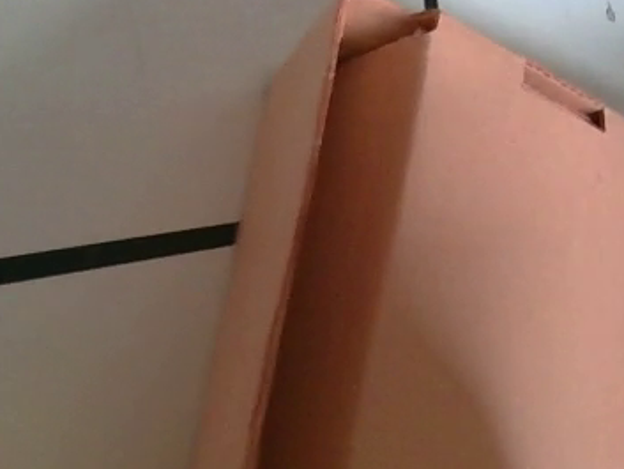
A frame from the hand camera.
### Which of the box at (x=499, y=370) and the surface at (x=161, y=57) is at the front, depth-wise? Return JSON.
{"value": "box at (x=499, y=370)"}

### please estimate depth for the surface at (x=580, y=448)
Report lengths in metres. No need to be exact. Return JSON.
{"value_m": 0.11}

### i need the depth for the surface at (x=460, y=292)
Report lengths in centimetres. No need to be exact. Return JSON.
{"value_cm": 9}

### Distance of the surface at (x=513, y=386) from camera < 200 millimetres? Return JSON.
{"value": true}

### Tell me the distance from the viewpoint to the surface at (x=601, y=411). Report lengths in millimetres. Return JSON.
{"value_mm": 111}

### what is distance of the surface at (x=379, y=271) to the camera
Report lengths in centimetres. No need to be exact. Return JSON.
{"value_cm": 9}

